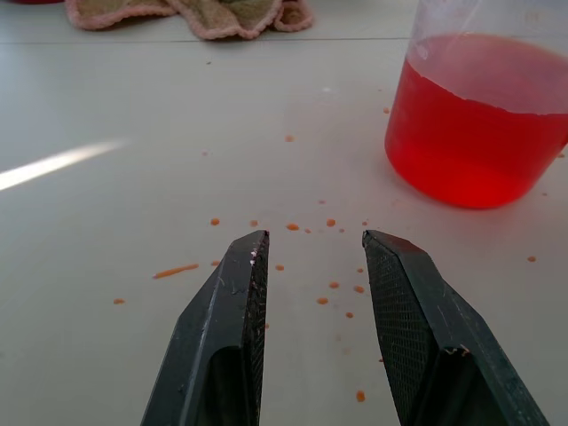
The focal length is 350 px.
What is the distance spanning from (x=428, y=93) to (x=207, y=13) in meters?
0.25

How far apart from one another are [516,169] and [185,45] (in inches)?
10.64

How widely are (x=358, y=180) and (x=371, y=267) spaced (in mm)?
96

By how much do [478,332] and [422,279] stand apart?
1.4 cm

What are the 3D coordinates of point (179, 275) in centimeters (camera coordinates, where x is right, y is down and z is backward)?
(-4.1, 2.5, -14.1)

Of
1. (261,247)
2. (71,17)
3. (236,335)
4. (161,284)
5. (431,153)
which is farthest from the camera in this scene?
(71,17)

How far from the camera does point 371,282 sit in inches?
3.89

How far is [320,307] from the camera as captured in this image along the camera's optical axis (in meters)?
0.13

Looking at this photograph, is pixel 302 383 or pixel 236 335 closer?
pixel 236 335

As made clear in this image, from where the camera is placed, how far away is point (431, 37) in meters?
0.14

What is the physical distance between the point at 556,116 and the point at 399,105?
6.6 centimetres

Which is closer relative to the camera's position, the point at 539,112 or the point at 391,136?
the point at 539,112

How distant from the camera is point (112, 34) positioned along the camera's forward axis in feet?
1.05

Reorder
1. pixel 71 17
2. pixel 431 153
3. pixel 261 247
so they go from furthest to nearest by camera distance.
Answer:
pixel 71 17, pixel 431 153, pixel 261 247

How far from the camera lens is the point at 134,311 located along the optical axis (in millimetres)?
130

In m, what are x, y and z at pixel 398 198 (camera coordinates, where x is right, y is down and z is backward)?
(0.061, -0.008, -0.180)

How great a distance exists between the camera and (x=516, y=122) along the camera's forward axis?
143 mm

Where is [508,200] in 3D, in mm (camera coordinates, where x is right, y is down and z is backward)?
(116, -7, -176)

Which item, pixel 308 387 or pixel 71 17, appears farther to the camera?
pixel 71 17

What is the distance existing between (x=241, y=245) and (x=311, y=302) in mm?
50

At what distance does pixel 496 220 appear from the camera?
171mm

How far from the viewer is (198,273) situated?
0.467 ft

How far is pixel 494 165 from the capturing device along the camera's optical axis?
0.16 metres
